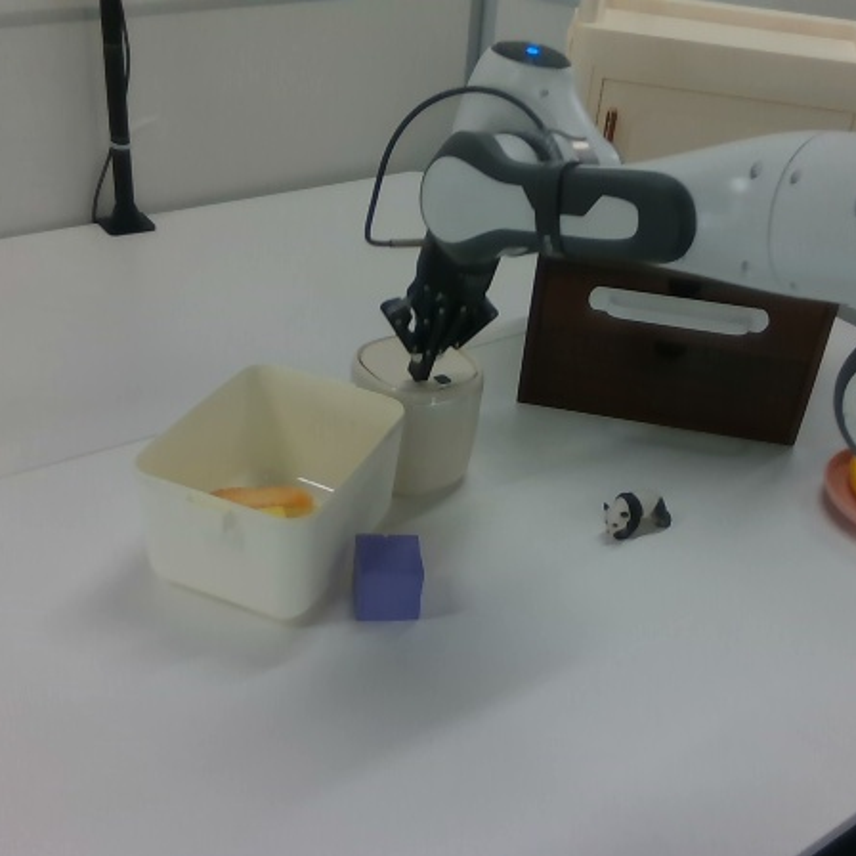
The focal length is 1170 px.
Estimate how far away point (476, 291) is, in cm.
109.5
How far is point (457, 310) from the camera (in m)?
1.134
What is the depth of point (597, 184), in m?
0.803
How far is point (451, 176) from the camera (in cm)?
88.7
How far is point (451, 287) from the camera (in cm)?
108.5
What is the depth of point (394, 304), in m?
1.116
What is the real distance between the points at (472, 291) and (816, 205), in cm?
42.7
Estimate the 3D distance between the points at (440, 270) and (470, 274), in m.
0.029
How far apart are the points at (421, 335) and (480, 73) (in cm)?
28.5
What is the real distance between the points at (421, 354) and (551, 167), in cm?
36.8
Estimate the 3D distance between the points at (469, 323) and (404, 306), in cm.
8.6
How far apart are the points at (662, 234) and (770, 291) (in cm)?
8.3
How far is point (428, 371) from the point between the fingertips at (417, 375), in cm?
1.8
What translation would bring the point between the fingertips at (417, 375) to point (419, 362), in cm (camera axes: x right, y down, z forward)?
0.3, -1.2, -2.4
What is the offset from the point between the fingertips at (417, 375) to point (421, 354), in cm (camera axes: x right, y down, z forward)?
0.5, -1.9, -3.1
